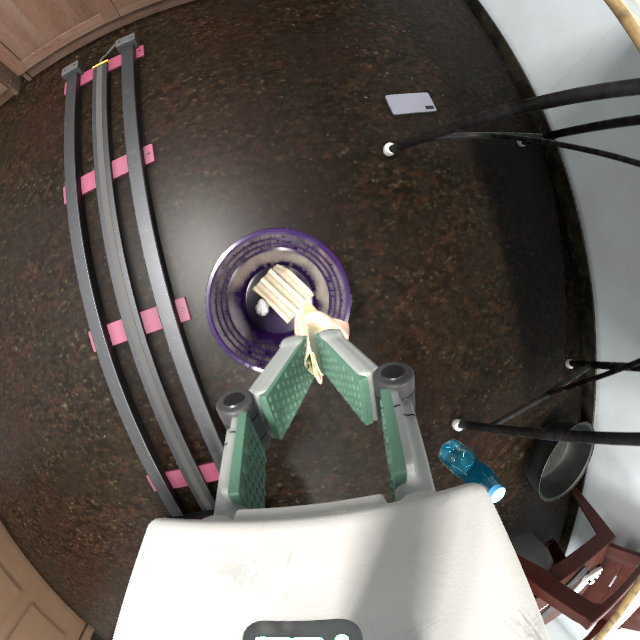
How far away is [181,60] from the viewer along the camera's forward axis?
0.665 metres

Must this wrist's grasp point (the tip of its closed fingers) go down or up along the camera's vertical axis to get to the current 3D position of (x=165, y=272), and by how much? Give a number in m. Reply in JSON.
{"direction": "up", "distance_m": 0.138}

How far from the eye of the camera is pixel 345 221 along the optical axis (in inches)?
30.32

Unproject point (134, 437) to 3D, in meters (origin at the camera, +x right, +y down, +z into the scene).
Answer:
(-0.504, 0.319, 0.706)

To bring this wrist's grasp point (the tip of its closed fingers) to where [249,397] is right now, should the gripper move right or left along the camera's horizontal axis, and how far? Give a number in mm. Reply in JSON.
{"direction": "left", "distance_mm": 25}

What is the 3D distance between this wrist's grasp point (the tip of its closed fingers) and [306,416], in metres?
0.683

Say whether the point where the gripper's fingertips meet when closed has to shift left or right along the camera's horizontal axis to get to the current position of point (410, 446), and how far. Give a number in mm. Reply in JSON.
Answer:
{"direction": "right", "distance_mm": 29}

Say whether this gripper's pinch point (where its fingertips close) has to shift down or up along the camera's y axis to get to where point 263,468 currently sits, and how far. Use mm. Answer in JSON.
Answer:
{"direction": "down", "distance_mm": 36}

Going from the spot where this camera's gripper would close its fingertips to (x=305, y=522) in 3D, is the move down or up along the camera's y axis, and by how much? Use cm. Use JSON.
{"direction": "down", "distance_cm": 1.9}

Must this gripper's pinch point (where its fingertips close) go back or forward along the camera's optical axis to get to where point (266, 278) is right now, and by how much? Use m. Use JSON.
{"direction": "forward", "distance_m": 0.592}

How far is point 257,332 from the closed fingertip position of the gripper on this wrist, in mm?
564

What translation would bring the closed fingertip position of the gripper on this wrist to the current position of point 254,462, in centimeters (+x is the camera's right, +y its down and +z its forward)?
(-2.1, 2.9, -5.7)

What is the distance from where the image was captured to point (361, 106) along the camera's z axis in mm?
748

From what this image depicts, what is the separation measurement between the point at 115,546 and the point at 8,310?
905 millimetres

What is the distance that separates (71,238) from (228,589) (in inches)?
36.69

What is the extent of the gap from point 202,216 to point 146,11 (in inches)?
35.60

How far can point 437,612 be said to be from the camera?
31 millimetres

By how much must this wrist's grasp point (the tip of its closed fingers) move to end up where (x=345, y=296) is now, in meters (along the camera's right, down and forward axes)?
(0.045, -0.060, 0.367)

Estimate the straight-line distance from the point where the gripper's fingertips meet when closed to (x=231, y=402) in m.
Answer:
0.054

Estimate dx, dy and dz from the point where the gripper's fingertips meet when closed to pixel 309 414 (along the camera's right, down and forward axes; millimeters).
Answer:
(-26, 228, 642)
